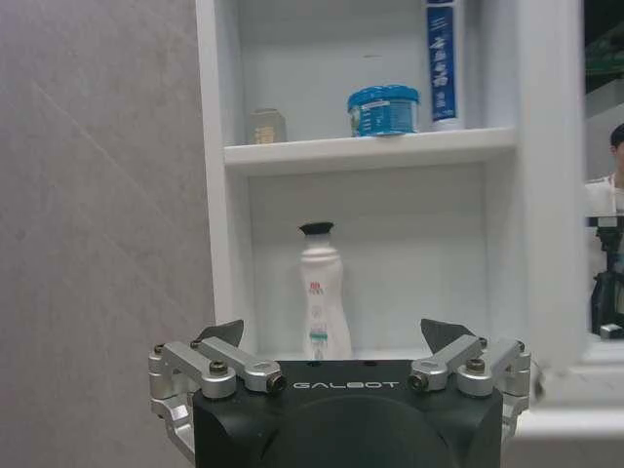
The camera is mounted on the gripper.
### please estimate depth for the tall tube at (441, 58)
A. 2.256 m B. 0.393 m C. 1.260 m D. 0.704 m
B. 0.393 m

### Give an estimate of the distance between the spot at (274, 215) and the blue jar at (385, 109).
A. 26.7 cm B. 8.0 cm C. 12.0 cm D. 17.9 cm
D. 17.9 cm

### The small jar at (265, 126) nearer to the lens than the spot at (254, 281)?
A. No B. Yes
B. Yes

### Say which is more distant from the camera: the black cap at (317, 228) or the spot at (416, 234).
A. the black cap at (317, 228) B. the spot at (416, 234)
B. the spot at (416, 234)

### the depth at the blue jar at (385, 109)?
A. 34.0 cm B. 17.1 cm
A. 34.0 cm

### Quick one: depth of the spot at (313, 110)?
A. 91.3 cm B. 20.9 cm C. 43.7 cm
C. 43.7 cm

